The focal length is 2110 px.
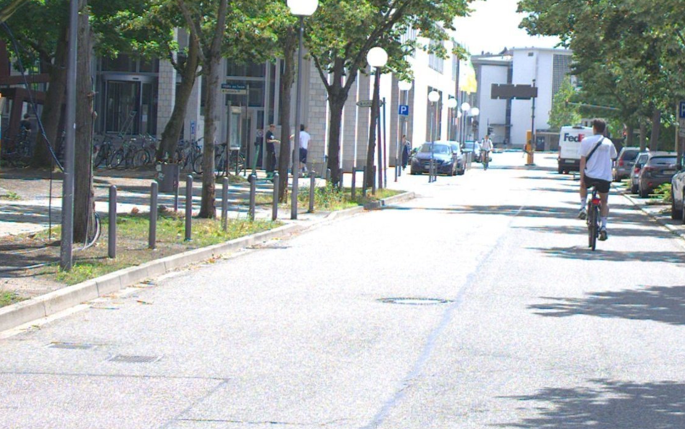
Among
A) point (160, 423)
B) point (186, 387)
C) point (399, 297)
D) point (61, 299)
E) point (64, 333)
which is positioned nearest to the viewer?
point (160, 423)

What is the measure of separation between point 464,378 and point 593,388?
2.88 feet

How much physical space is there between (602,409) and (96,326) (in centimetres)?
557

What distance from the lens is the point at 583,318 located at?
756 inches

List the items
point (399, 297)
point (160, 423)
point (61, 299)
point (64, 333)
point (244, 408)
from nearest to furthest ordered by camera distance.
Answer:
point (160, 423) < point (244, 408) < point (64, 333) < point (61, 299) < point (399, 297)

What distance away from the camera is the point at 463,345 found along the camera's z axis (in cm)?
1637

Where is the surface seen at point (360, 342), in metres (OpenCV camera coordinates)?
(0.14, 0.99, 16.53)

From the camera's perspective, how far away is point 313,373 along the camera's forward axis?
14.4 meters

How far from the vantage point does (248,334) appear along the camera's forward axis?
661 inches

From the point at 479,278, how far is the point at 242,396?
455 inches

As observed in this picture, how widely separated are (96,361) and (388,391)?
2297mm

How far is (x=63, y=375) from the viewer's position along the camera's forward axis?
1384 centimetres

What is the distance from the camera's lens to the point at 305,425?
11.8 meters

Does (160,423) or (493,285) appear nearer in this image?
(160,423)

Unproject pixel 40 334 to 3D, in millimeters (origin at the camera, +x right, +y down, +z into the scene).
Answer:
(-2345, 922, 16400)

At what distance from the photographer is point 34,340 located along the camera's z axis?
16.0 meters

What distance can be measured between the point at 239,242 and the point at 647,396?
14.9 metres

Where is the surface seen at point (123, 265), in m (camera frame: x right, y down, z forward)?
(-2.27, 0.52, 21.89)

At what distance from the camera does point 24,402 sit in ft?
41.1

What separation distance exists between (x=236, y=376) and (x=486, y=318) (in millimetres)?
5186

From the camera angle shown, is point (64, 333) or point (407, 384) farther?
point (64, 333)

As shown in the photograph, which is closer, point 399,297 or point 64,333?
point 64,333

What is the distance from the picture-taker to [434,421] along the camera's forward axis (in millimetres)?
12093
